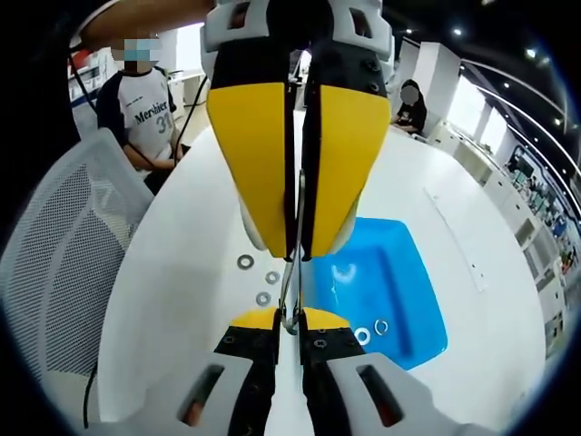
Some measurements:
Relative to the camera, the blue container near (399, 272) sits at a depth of 20.9 cm.
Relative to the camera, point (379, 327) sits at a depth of 17.3 cm.
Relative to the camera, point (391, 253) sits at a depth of 23.1 cm.
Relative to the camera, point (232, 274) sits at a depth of 20.0 cm.
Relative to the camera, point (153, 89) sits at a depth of 46.0 cm.
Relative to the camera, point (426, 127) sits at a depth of 163.1 cm.
